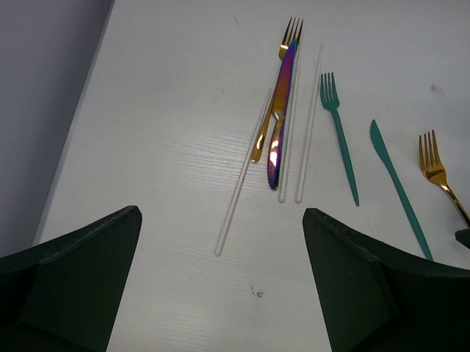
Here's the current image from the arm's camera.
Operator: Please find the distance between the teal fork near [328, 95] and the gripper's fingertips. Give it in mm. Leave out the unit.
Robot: 300
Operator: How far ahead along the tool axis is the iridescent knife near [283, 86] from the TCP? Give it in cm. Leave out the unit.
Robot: 26.0
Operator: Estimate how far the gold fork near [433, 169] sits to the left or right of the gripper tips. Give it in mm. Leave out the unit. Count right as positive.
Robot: +256
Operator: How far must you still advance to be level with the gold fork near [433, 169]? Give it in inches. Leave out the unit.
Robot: 6.1
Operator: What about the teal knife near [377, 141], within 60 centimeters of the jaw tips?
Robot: Yes.
